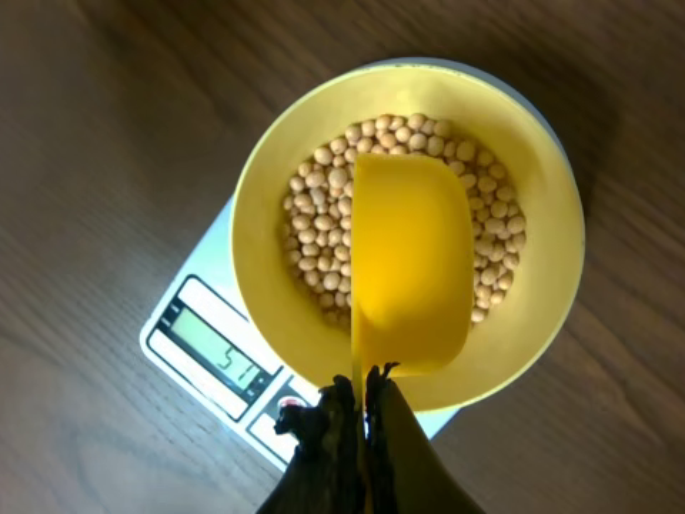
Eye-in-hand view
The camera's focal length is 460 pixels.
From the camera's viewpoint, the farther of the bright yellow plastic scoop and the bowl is the bowl.
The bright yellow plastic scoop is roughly 3 cm across.
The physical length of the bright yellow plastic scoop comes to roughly 6 cm.
